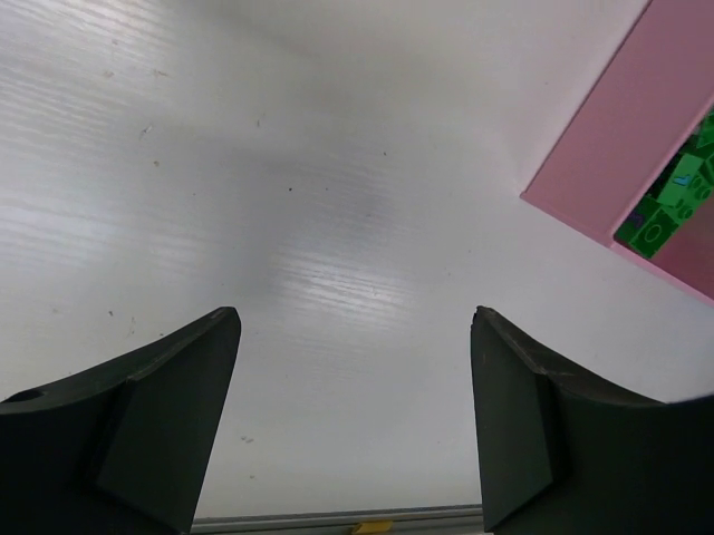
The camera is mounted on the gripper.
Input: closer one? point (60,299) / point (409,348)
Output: point (60,299)
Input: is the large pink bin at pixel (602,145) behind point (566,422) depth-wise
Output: yes
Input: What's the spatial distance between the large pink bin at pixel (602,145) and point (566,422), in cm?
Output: 21.5 cm
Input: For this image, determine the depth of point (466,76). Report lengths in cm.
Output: 23.0 cm
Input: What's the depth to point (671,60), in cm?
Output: 22.1 cm
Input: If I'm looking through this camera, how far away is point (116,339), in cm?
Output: 23.7 cm
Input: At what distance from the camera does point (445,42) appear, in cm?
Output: 21.8 cm
